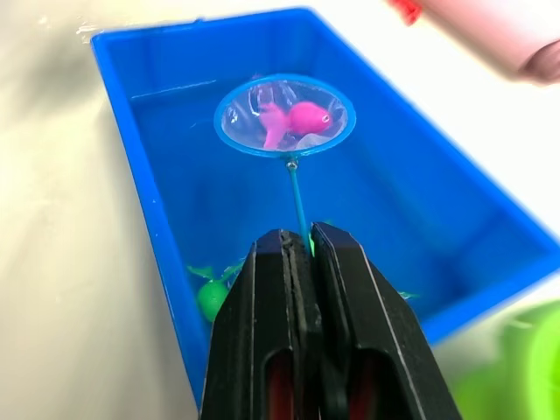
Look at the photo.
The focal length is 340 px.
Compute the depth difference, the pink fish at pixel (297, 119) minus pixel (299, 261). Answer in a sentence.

The distance from the camera to the pink fish at pixel (297, 119) exceeds that to pixel (299, 261) by 11.2 cm.

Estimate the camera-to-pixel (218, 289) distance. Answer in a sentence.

Looking through the camera, pixel (218, 289) is about 20.7 cm away.

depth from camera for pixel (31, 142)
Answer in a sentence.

The distance between the lens and pixel (31, 142) is 28.7 cm.

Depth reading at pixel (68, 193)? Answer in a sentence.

Pixel (68, 193) lies at roughly 25.8 cm from the camera.

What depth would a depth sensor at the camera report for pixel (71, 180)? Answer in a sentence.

The distance from the camera to pixel (71, 180) is 26.6 cm.

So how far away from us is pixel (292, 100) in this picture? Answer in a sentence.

Pixel (292, 100) lies at roughly 19.4 cm from the camera.

